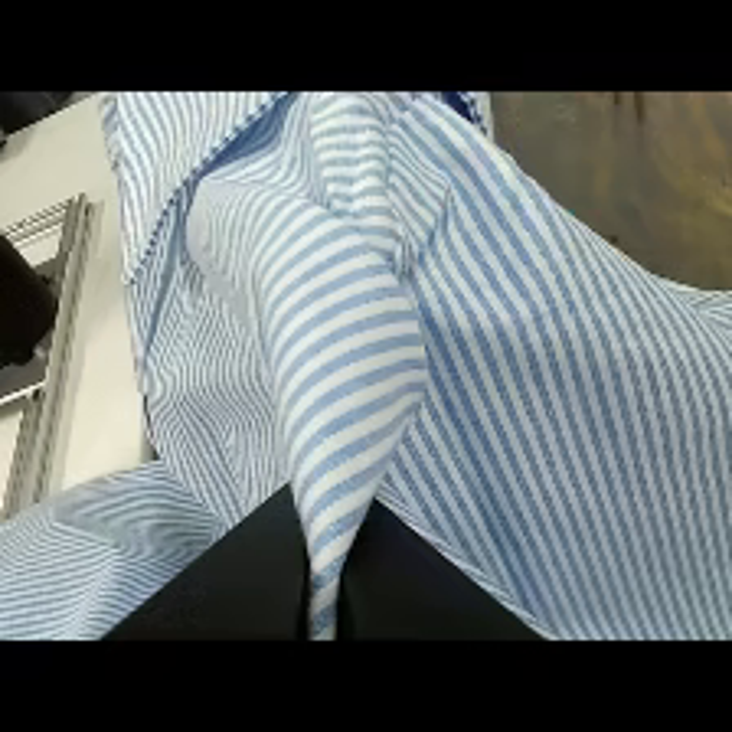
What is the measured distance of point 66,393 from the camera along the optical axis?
2.013 feet

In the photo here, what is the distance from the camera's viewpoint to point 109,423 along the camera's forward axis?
1.861ft

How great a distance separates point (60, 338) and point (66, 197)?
0.29 metres

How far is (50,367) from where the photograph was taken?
630 millimetres

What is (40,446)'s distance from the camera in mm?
574

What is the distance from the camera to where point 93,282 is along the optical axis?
71.8cm

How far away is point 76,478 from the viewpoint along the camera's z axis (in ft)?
1.77

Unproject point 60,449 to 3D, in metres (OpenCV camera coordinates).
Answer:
(-0.194, 0.033, 0.568)

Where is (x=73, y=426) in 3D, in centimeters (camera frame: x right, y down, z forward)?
(-18.9, 1.6, 58.1)

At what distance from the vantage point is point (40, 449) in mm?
572

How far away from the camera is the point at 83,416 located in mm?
585

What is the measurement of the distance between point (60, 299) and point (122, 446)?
0.759 ft

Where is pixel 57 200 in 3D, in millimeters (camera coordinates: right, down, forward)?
(-305, -241, 880)

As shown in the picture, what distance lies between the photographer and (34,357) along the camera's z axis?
2.119 ft
